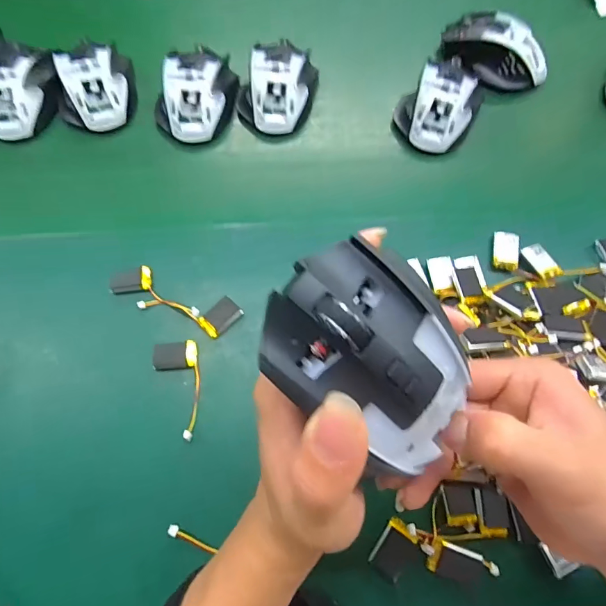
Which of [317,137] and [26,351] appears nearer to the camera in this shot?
[26,351]

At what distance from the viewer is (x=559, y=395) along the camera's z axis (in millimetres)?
184

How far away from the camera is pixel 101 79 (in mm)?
395

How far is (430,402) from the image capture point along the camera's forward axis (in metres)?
0.14

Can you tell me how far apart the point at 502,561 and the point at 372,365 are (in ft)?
0.73

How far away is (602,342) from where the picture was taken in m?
0.30

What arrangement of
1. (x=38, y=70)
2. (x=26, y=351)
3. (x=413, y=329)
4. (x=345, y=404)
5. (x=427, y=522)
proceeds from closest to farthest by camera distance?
(x=345, y=404) → (x=413, y=329) → (x=427, y=522) → (x=26, y=351) → (x=38, y=70)

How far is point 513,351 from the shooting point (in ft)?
0.93

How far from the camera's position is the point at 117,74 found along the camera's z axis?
404 mm

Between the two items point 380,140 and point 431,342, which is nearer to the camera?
point 431,342

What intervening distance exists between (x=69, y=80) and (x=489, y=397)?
0.45 meters

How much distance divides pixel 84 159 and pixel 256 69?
0.19 metres

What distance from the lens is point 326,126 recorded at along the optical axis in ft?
1.38

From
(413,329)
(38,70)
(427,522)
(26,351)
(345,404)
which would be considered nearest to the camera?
(345,404)

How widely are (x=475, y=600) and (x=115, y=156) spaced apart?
0.47 m

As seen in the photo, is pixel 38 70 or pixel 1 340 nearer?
pixel 1 340

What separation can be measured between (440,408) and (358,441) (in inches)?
1.68

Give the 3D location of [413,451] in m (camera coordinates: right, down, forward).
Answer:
(0.042, 0.057, 0.156)

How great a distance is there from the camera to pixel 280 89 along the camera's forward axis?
39.8 centimetres

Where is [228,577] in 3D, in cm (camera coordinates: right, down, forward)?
(-3.6, 13.2, 19.4)

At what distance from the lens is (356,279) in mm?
142

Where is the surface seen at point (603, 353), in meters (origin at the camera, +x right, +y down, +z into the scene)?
(0.220, 0.037, 0.297)

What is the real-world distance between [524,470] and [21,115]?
0.50m
